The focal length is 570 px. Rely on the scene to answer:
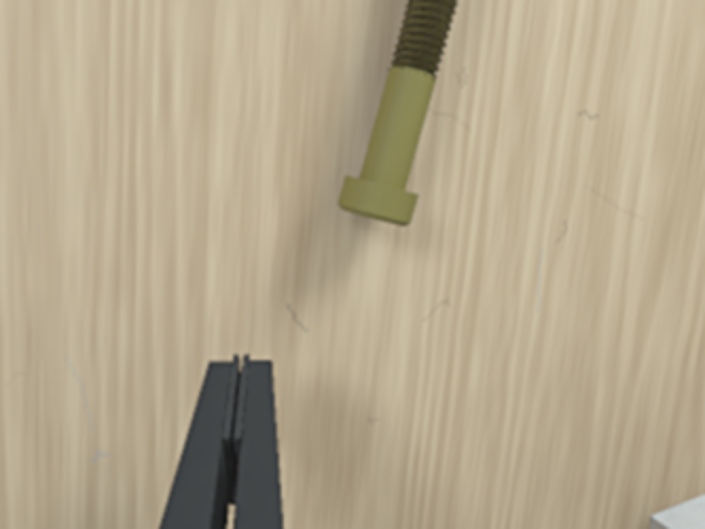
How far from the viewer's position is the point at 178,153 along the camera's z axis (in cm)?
10.6

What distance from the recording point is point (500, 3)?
127 millimetres

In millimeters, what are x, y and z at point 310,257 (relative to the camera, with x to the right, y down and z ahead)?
(-10, -2, 121)

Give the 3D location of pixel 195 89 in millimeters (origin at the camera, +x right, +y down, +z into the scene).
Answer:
(-30, -33, 105)

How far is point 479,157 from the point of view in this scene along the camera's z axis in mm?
133

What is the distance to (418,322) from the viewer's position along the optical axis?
0.136 metres

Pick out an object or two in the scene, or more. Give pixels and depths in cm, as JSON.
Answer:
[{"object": "bolt", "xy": [416, 66], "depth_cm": 10.9}]

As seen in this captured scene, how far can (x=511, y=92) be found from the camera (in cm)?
13.3

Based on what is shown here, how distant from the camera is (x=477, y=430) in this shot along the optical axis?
0.493 ft

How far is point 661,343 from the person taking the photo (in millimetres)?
170

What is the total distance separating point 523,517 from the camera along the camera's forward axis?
16.3 centimetres
